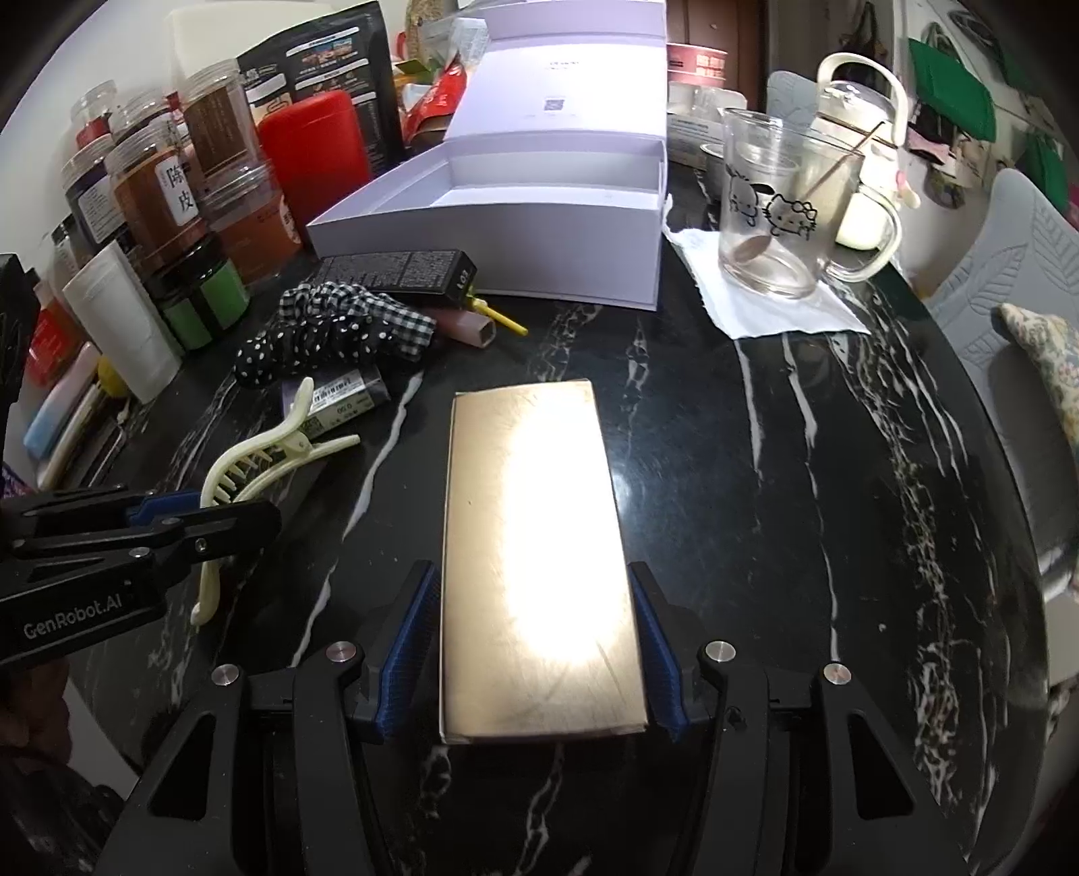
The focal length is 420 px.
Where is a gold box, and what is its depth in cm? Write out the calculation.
Location: (532, 540)
Edges: (442, 565), (624, 556)
Size in the image = sqrt((624 - 442)^2 + (565 - 556)^2) = 182 px
Real size: about 4.4 cm
Distance from the camera = focal length * real size / size in the image = 420 * 4.4 / 182 = 10.2 cm
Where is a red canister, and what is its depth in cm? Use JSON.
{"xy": [317, 155], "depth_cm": 26.3}
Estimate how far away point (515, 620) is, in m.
0.09
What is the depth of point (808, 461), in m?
0.14
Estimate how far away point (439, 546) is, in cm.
14.0
